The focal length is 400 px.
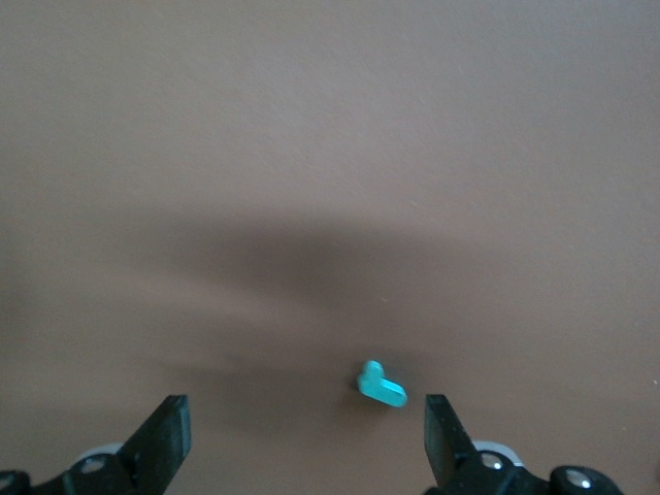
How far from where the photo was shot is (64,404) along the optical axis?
21.0 centimetres

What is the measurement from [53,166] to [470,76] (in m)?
0.206

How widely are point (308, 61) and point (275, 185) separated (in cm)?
6.0

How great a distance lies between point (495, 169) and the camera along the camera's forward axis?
7.91 inches

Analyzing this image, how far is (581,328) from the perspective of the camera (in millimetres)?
218

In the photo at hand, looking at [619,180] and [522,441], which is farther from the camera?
[522,441]

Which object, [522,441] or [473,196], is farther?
[522,441]

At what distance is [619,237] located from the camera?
210 millimetres

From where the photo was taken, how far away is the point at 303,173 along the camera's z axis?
0.196m

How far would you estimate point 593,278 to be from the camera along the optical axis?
0.214 m

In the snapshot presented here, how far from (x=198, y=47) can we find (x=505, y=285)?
193mm

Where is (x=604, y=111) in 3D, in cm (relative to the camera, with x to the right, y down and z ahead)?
(13.6, -7.0, 19.9)

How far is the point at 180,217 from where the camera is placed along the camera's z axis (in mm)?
197

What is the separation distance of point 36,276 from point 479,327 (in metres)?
0.229

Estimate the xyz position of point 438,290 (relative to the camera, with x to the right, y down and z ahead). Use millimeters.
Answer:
(55, 20, 210)

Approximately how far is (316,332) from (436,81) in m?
0.139

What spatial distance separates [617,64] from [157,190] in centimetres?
23.4

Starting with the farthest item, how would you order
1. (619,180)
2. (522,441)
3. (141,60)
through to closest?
(522,441) → (619,180) → (141,60)

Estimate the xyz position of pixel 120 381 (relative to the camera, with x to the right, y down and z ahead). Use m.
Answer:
(-0.112, 0.068, 0.209)

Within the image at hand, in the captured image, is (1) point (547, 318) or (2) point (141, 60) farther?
(1) point (547, 318)

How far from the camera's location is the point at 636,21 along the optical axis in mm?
192

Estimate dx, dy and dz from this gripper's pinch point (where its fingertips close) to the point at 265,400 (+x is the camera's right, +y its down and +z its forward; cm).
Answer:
(-2.6, 1.8, 5.1)

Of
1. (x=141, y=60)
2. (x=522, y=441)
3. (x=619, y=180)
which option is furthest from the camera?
(x=522, y=441)

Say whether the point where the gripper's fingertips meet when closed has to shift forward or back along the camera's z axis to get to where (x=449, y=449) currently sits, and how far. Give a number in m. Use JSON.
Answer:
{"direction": "back", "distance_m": 0.049}

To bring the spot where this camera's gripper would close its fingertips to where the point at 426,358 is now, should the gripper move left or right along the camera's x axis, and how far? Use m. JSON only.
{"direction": "right", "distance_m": 0.061}

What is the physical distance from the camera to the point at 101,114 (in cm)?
18.7

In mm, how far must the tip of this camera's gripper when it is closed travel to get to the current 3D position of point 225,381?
68
